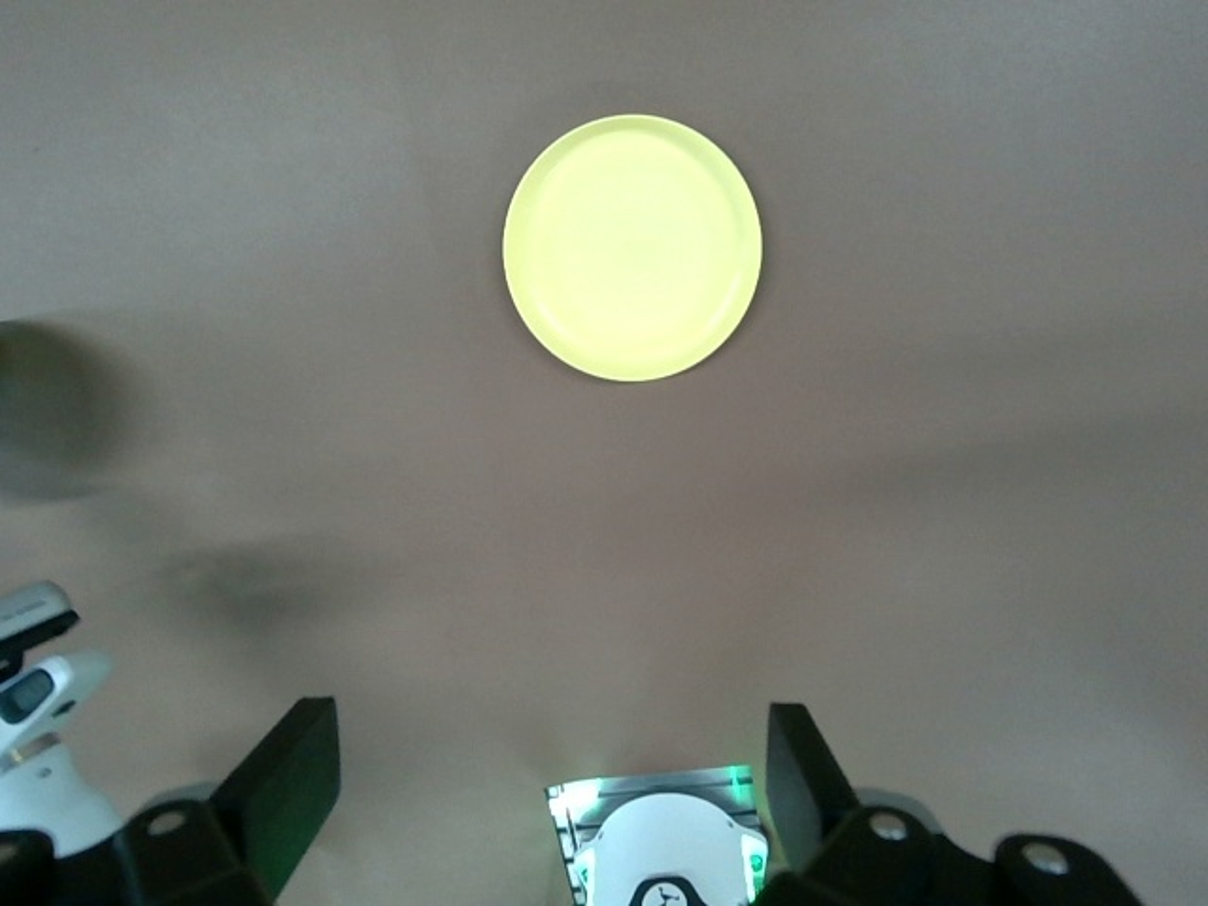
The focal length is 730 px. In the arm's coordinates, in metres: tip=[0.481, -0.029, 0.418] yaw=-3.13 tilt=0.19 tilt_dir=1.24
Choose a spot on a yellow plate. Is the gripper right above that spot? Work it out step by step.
Yellow plate: pixel (635, 248)
Where the gripper would land: (622, 376)
Gap right in the image ≈ 0.010 m
Gap up in the image ≈ 0.095 m
Image right, in the arm's axes = (cos(yaw), sin(yaw)) = (cos(-3.13), sin(-3.13)) = (-1.000, -0.012)
Image up, in the arm's axes = (-sin(yaw), cos(yaw)) = (0.012, -1.000)
Move = gap right · image right + gap up · image up = 0.010 · (-1.000, -0.012) + 0.095 · (0.012, -1.000) = (-0.009, -0.095) m
New position = tip + move = (0.481, -0.029) + (-0.009, -0.095) = (0.472, -0.124) m
Distance to move = √((-0.009)² + (-0.095)²) = 0.095 m
Lined up (within 0.02 m)? 0.095 ≥ 0.02, so no
